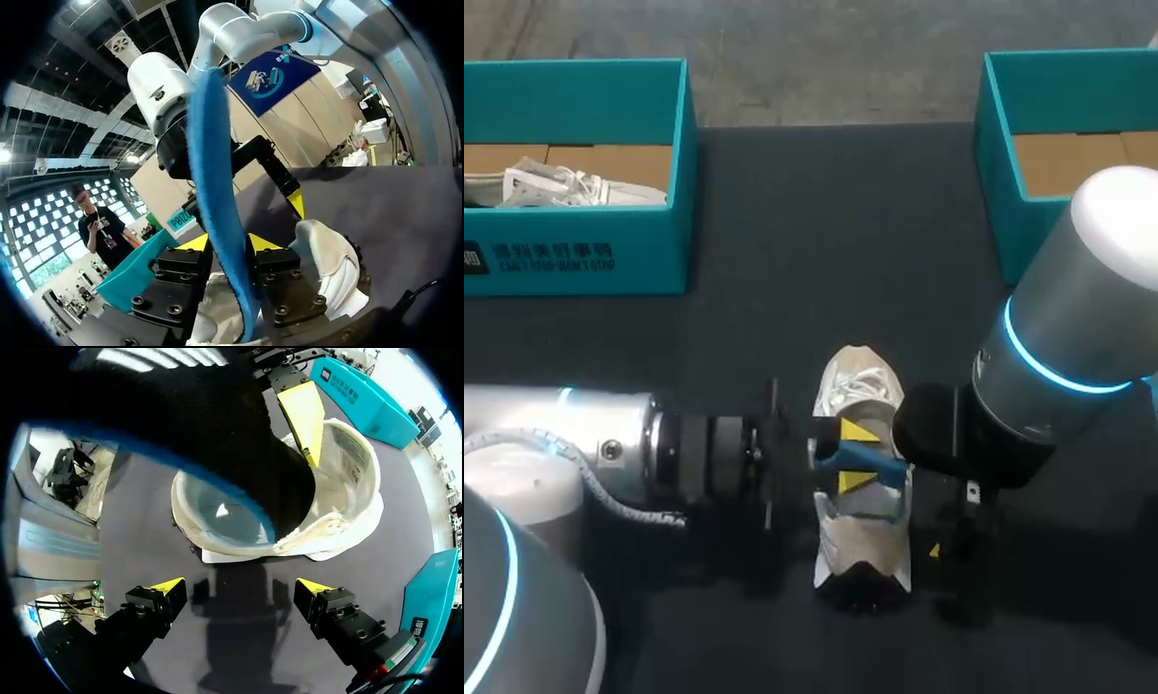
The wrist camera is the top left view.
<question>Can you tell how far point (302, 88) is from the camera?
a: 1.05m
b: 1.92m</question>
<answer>b</answer>
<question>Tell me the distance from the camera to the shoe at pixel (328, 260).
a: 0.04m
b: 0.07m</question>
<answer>b</answer>
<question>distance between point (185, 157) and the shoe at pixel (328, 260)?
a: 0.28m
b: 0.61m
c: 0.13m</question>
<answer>c</answer>
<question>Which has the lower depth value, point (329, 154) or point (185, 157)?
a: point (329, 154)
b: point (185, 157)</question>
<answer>b</answer>
